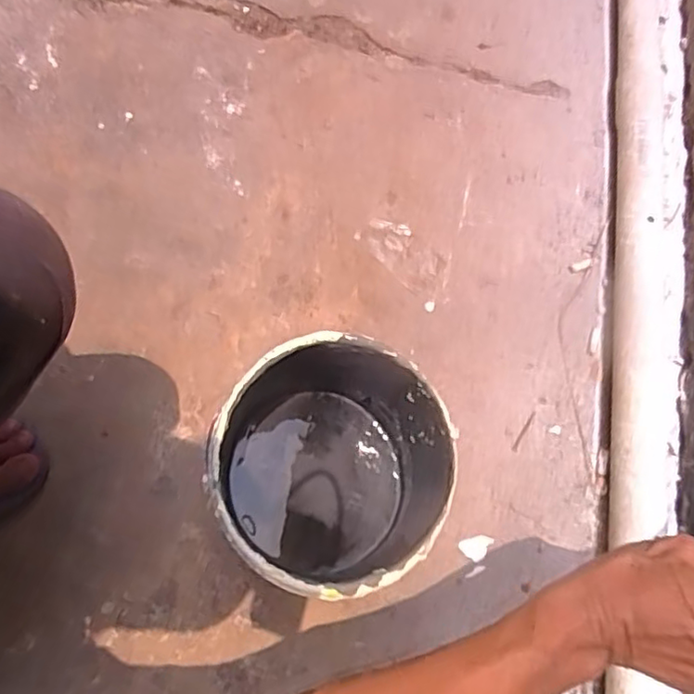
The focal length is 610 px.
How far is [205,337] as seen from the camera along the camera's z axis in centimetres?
63.2

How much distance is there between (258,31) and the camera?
75.1 centimetres

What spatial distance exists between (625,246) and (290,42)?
469mm

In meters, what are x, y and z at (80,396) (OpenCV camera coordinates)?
(-0.266, 0.049, 0.589)

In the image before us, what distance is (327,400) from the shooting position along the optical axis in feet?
1.925

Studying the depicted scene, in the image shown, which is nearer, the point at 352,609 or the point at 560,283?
the point at 352,609

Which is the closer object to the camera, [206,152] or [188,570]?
[188,570]

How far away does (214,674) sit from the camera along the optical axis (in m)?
0.540

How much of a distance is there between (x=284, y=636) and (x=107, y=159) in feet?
1.752

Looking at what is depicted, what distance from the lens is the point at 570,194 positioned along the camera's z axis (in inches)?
29.22

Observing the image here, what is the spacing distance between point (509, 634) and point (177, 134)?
60.1cm

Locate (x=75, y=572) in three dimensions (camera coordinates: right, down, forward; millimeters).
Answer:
(-242, 200, 537)

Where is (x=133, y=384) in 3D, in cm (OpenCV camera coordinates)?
(-21.7, 3.8, 60.3)

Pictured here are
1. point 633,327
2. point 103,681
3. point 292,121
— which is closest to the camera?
point 103,681

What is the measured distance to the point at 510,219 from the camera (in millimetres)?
728

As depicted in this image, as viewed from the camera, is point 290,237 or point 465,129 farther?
point 465,129

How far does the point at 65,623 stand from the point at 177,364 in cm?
24.9

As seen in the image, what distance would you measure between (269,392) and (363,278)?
0.589 feet

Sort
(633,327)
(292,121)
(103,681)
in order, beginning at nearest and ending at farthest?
(103,681), (633,327), (292,121)

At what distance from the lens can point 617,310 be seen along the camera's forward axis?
67.1cm

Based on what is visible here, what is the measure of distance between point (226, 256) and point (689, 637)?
1.655 feet

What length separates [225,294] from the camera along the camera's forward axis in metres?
0.648

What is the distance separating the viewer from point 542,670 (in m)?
0.355
